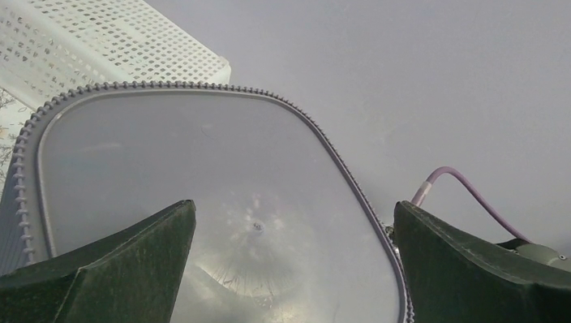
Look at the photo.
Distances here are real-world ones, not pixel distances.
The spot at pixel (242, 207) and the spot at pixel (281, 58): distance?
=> About 47.3cm
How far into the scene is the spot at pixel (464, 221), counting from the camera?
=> About 67.9cm
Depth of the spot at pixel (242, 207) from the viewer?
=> About 19.8cm
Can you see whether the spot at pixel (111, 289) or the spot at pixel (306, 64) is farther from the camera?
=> The spot at pixel (306, 64)
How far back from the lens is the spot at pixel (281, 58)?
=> About 62.2cm
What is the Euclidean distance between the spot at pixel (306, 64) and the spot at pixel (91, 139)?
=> About 49.0cm
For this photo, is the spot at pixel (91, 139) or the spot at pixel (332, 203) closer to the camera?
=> The spot at pixel (91, 139)
